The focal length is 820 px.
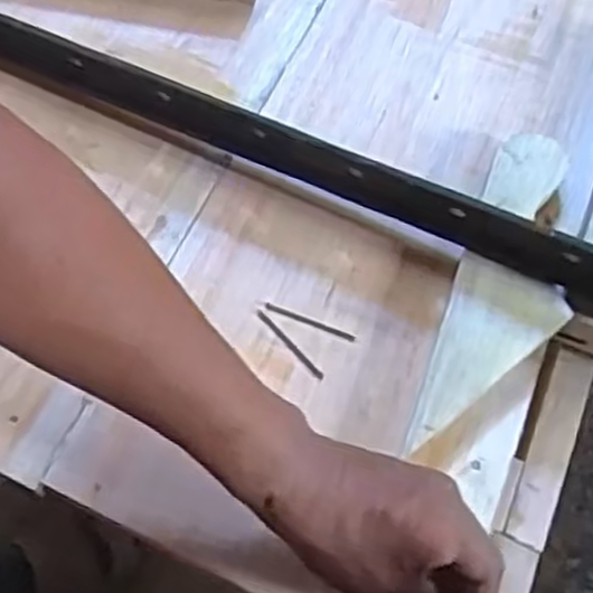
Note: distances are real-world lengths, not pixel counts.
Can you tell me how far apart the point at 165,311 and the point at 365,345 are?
196 mm

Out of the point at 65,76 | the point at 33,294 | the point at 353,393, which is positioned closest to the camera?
the point at 33,294

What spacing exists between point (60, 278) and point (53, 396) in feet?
0.624

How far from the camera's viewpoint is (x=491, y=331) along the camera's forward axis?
0.541 meters

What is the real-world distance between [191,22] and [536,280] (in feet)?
1.207

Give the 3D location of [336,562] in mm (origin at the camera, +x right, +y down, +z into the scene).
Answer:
(20, 131, 437)

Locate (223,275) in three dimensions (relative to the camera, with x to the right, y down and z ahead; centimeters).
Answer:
(-5.1, -1.6, 57.6)

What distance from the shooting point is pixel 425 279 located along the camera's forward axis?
583mm

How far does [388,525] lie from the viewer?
0.432 metres

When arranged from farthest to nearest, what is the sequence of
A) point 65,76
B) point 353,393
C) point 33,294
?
1. point 65,76
2. point 353,393
3. point 33,294

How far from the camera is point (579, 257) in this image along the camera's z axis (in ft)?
1.741

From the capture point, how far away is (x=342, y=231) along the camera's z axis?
596 mm

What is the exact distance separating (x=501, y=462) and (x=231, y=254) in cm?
22.5

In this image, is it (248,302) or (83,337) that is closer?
(83,337)

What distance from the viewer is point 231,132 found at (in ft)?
1.908

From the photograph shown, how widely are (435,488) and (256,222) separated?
236 millimetres

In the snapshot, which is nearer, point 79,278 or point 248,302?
point 79,278

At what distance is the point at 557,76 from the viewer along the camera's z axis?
0.659 m

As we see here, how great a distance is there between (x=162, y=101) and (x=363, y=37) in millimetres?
187

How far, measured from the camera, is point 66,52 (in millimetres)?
593

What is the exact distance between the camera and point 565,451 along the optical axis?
1.923ft

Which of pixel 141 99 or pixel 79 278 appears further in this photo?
pixel 141 99

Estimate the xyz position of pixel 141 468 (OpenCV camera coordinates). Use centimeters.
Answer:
(-9.6, 10.3, 53.0)
